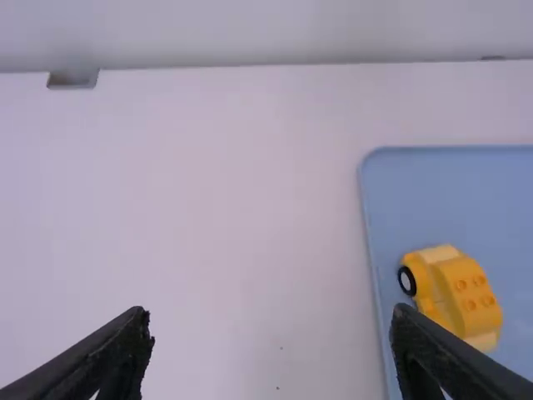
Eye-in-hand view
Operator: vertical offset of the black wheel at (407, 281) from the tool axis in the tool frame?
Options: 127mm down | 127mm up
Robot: 127mm down
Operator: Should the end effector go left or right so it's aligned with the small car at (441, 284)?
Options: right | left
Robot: right
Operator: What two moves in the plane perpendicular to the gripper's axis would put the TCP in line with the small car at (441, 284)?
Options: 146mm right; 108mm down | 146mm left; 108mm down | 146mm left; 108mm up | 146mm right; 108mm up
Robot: 146mm right; 108mm down
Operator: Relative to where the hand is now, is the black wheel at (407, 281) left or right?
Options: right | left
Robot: right
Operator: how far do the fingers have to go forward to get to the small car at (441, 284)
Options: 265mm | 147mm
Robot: 147mm
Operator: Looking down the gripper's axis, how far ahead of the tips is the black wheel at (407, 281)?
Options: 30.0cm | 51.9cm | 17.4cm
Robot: 17.4cm
